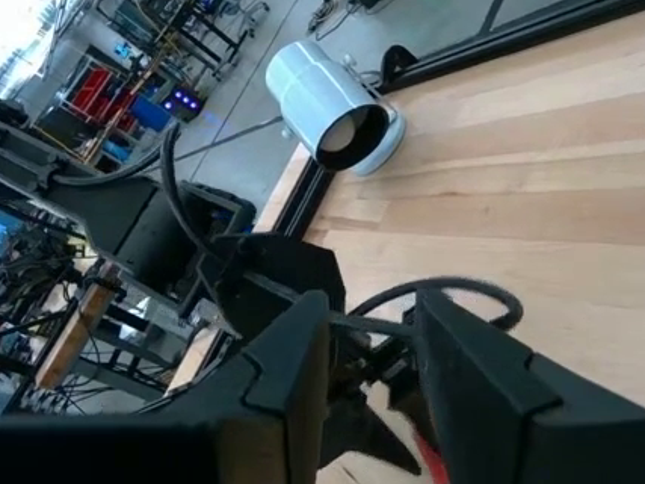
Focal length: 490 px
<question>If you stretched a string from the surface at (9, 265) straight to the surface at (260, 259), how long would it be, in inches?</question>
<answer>about 99.0 inches</answer>
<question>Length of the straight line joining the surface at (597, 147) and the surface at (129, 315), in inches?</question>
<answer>about 111.0 inches</answer>
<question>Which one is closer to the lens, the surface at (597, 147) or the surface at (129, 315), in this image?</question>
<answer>the surface at (597, 147)</answer>
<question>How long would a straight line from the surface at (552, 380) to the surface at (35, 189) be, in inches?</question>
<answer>about 15.5 inches</answer>
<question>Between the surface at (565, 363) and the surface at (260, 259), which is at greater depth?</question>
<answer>the surface at (565, 363)</answer>
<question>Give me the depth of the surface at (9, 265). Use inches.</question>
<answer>about 91.6 inches</answer>
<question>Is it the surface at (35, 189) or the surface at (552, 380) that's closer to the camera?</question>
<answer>the surface at (552, 380)</answer>
